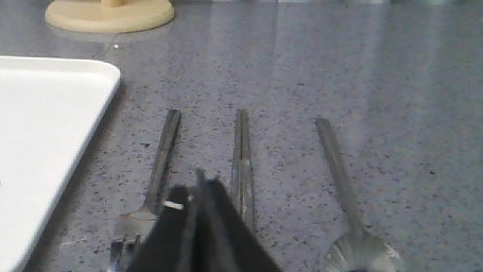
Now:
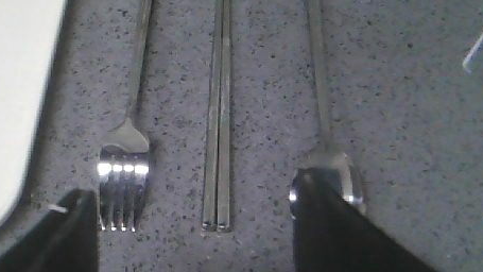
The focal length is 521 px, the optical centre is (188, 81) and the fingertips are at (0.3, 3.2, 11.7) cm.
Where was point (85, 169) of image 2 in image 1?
[94, 260]
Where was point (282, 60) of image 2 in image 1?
[304, 180]
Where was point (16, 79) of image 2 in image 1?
[34, 187]
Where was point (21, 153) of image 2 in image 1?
[28, 240]
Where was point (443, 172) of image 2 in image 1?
out of view
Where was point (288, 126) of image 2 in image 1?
[316, 230]
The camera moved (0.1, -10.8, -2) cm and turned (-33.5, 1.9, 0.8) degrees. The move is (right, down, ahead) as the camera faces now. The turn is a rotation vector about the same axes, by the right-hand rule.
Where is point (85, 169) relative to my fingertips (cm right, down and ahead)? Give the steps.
Match in image 1: (94, 260)
Lens distortion: small
Without the rotation = (94, 260) rotated by (33.5, -1.9, -0.8) degrees = (78, -53)
Disparity in y = -53 - 169 = -222 px
Pixels from centre = -53 - 81 = -134 px
Depth = (focal length * move down - pixels from centre * move ahead) / disparity = (521 * (-10.8) - (-134) * (-2)) / (-222) = (-5626.8 - 268) / (-222) = -5894.8 / (-222) = 26.6 cm
Right of the camera = (x - centre x) * depth / focal length = (85 - 188) * 26.6 / 521 = -5.3 cm
Down from the camera = (y - centre y) * depth / focal length = (169 - 81) * 26.6 / 521 = 4.5 cm
From the fingertips = (right, down, depth) - fingertips = (-5.3, 4.5, 26.6) - (0.3, 3.2, 11.7) = (-5.6, 1.3, 14.9) cm
Between the fingers? no
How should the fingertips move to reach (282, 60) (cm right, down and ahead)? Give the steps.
Match in image 1: (304, 180)
Lens distortion: small
Without the rotation = (304, 180) rotated by (33.5, -1.9, -0.8) degrees = (292, -139)
Disparity in y = -139 - 60 = -199 px
Pixels from centre = -139 - 81 = -220 px
Depth = (focal length * move down - pixels from centre * move ahead) / disparity = (521 * (-10.8) - (-220) * (-2)) / (-199) = (-5626.8 - 440) / (-199) = -6066.8 / (-199) = 30.5 cm
Right of the camera = (x - centre x) * depth / focal length = (282 - 188) * 30.5 / 521 = 5.5 cm
Down from the camera = (y - centre y) * depth / focal length = (60 - 81) * 30.5 / 521 = -1.2 cm
From the fingertips = (right, down, depth) - fingertips = (5.5, -1.2, 30.5) - (0.3, 3.2, 11.7) = (5.2, -4.4, 18.8) cm
Between the fingers? no
